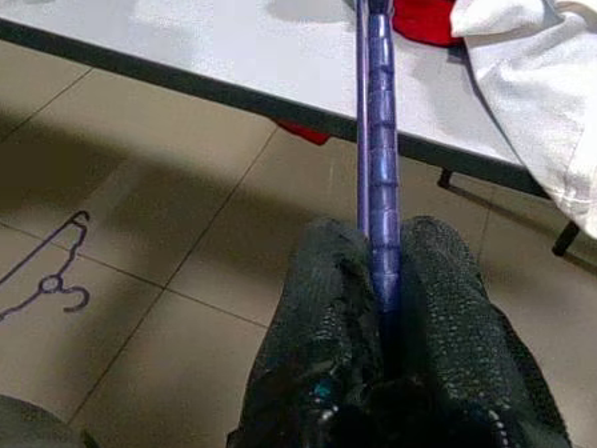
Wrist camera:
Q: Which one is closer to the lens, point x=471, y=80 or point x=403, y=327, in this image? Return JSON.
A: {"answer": "point x=403, y=327"}
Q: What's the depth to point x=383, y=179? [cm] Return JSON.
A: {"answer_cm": 9}
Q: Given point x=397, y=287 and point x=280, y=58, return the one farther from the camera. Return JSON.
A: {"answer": "point x=280, y=58"}
